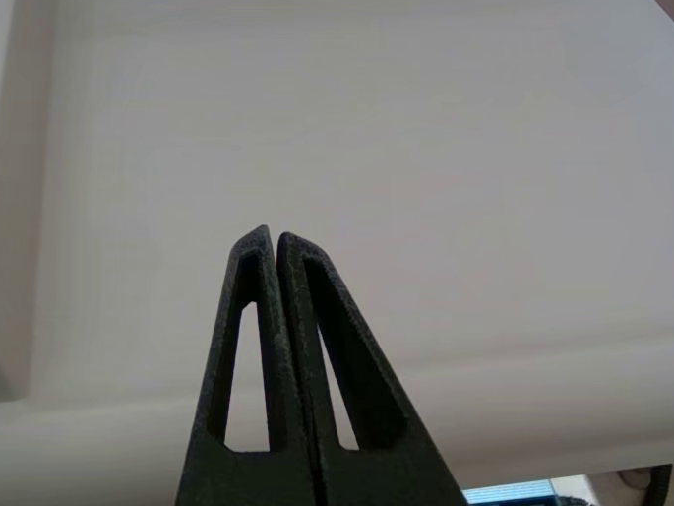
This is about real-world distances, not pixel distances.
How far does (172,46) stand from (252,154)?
105 millimetres

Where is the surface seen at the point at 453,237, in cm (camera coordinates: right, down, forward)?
(5.2, -0.7, 30.6)

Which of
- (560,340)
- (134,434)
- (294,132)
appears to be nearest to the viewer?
(134,434)

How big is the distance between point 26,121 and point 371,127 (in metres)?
0.177

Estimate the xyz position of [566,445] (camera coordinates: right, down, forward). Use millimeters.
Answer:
(92, 78, 271)

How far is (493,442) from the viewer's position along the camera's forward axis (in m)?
0.259

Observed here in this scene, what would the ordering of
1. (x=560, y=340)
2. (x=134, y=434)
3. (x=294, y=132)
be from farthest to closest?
(x=294, y=132), (x=560, y=340), (x=134, y=434)

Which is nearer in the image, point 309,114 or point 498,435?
point 498,435

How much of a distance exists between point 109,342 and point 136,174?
0.318 feet

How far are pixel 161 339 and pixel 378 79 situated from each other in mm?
202

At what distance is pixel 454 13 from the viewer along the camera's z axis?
0.420 meters

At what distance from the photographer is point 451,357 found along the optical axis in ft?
0.870

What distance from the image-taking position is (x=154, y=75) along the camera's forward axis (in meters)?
0.358

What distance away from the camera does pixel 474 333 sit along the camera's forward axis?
0.275 metres

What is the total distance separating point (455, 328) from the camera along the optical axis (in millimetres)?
275

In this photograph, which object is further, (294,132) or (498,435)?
(294,132)

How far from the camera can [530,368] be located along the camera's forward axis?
26.4 centimetres

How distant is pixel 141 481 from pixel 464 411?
0.417 ft

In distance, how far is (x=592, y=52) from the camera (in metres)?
0.405

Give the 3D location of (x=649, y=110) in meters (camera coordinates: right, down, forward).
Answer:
(0.166, -0.076, 0.375)

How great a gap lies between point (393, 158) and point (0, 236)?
19.4 centimetres

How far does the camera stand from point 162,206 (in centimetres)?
30.0
